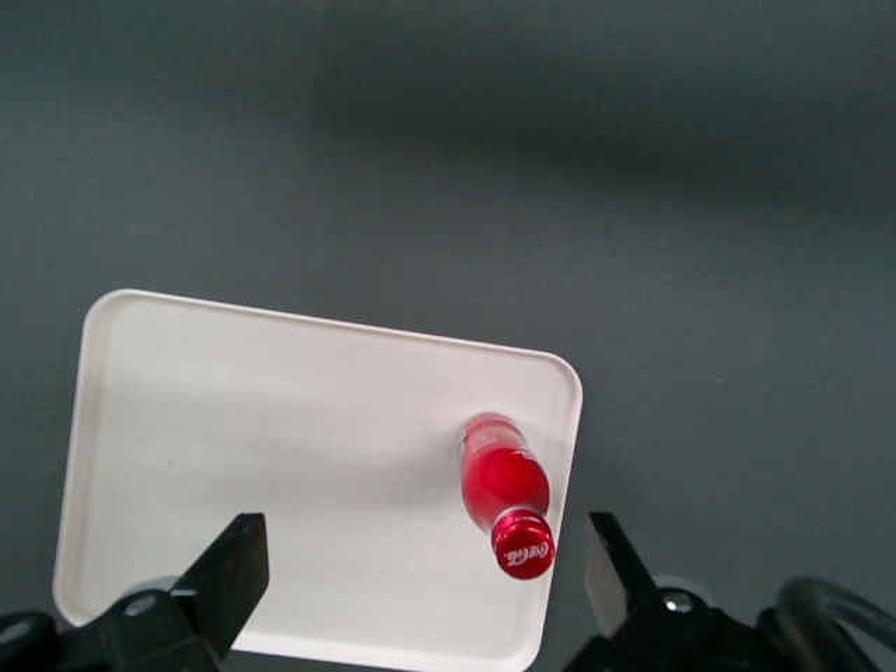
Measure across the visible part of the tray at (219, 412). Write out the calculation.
True size ≈ 37.1 cm
Edges: (70, 452), (559, 526)
Apparent size = √((559 - 70)² + (526 - 452)²) = 495 px
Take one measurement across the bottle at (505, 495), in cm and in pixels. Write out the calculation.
True size ≈ 4.4 cm
Edges: (471, 515), (544, 474)
Apparent size = √((544 - 471)² + (515 - 474)²) = 84 px
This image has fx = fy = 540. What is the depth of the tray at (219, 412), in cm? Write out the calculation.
Depth = focal length × true size / apparent size = 540 × 37.1 / 495 = 40.5 cm
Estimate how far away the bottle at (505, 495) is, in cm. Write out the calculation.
Depth = focal length × true size / apparent size = 540 × 4.4 / 84 = 28.3 cm
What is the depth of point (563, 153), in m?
0.40
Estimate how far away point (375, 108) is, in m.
0.39
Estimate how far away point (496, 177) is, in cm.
40.1
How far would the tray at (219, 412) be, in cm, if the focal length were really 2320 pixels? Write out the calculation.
Depth = focal length × true size / apparent size = 2320 × 37.1 / 495 = 173.9 cm
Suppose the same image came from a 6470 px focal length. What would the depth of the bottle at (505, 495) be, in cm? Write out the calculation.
Depth = focal length × true size / apparent size = 6470 × 4.4 / 84 = 338.9 cm
